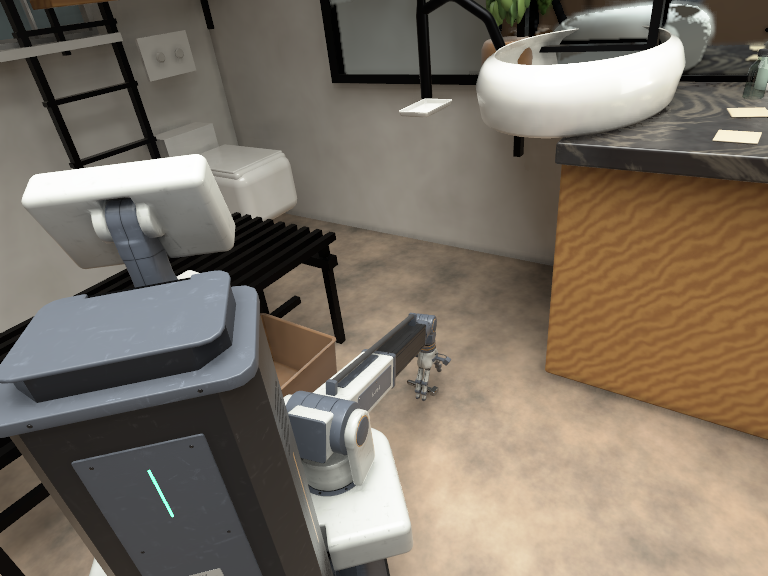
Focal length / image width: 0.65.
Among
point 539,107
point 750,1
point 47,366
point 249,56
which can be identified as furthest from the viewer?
point 249,56

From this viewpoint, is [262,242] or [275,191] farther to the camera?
[275,191]

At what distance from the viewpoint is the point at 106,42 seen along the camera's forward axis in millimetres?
2293

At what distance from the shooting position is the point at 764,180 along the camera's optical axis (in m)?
1.117

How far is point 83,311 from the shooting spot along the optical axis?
0.591 metres

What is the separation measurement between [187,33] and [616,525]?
118.69 inches

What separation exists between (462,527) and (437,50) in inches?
72.67

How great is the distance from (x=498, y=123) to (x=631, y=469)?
1.043 m

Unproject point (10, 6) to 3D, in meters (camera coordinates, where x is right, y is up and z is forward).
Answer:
(-1.467, 1.106, 2.001)

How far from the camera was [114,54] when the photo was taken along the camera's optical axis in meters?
2.512

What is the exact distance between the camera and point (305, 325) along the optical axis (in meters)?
2.213

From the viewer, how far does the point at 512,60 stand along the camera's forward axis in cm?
181.9

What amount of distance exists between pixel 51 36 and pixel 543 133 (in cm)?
223.9

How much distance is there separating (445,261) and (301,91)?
121.0cm

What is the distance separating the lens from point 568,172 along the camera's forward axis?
1.410 metres

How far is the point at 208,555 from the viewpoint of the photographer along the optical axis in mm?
646

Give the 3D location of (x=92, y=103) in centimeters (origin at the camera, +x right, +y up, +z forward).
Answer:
(-141.7, 89.7, 247.7)

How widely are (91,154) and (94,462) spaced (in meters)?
2.446

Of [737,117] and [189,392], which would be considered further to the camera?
[737,117]

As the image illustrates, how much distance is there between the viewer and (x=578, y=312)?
161.0 cm

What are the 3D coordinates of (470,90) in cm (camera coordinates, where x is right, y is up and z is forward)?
(37.7, 86.1, 222.2)

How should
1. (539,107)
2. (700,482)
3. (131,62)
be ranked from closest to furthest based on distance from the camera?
(539,107)
(700,482)
(131,62)

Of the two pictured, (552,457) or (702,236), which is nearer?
(702,236)
